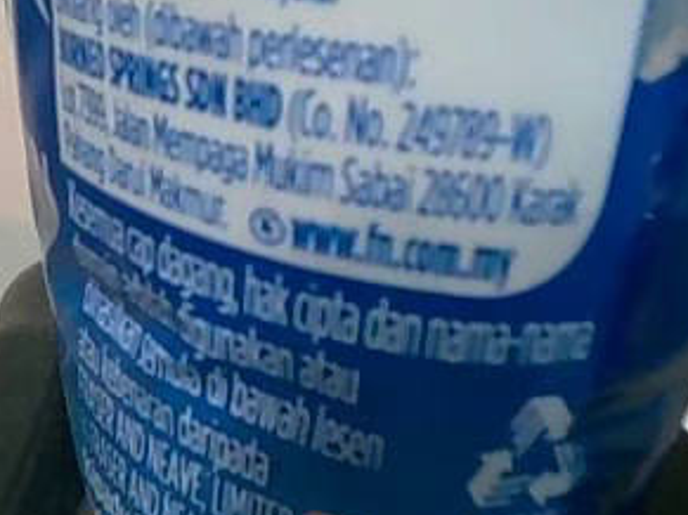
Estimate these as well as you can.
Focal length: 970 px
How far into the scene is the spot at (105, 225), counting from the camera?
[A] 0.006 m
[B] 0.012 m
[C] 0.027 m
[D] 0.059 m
D
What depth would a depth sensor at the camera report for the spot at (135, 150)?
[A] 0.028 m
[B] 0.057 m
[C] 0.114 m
B
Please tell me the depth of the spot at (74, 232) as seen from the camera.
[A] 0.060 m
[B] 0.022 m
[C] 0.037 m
A
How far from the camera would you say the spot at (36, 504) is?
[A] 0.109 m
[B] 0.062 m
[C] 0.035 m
B
